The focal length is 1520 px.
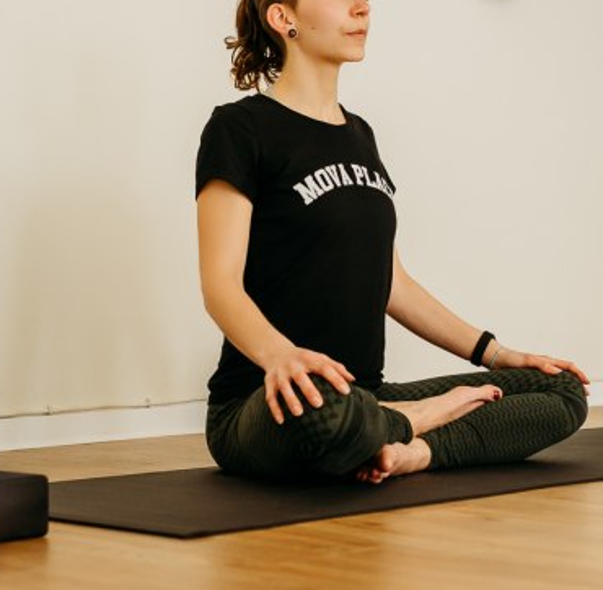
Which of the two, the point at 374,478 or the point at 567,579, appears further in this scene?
the point at 374,478

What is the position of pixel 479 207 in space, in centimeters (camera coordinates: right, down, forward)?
(57, -28, 484)

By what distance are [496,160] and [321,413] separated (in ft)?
8.74

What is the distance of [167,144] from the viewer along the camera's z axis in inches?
154

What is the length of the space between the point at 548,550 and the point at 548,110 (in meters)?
3.34

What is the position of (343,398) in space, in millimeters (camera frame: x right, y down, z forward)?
(66, 163, 2392)

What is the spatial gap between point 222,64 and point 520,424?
62.9 inches

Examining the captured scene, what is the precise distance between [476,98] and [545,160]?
0.40 metres

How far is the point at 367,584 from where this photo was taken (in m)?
1.70

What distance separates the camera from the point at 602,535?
2.08m

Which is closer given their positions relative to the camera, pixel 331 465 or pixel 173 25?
pixel 331 465

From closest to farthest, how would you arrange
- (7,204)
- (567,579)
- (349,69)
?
(567,579) → (7,204) → (349,69)

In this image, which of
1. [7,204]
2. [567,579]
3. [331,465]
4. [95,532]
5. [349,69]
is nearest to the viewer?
[567,579]

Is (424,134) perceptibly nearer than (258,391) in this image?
No

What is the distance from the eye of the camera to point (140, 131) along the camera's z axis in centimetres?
384

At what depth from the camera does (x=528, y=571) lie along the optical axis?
1795mm

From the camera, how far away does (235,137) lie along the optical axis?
2667mm

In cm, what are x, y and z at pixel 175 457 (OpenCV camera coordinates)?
(-27, 35, 327)

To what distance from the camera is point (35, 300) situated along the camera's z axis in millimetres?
3603

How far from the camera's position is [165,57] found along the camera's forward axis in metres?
3.91

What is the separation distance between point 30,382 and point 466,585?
2.09 m

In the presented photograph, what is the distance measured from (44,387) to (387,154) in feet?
4.59

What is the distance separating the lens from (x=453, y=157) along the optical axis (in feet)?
15.6
